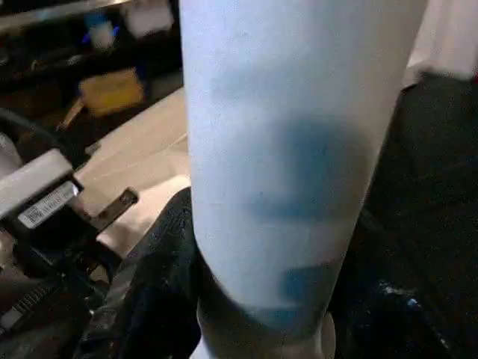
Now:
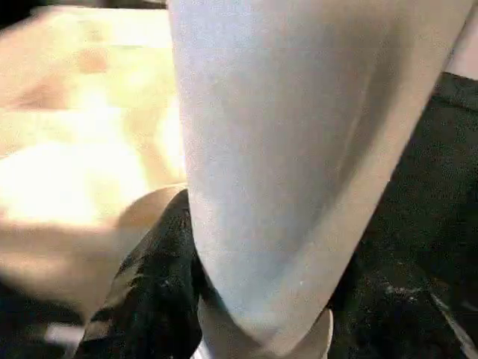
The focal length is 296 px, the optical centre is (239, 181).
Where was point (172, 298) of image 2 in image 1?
on the gripper
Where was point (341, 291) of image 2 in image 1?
on the gripper
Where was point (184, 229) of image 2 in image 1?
on the gripper
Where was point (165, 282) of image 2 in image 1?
on the gripper
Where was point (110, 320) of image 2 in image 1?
on the gripper
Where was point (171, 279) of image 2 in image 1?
on the gripper
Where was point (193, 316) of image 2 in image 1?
on the gripper
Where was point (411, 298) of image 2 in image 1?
on the gripper
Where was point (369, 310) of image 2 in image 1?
on the gripper
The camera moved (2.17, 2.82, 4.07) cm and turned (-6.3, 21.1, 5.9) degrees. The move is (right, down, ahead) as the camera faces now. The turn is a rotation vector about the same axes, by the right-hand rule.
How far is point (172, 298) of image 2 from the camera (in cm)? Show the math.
In image 1: it moves with the camera, so can't triangulate
Estimated depth ~ 6.4 cm
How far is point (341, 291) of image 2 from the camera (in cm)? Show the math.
In image 1: it moves with the camera, so can't triangulate
Estimated depth ~ 7.8 cm
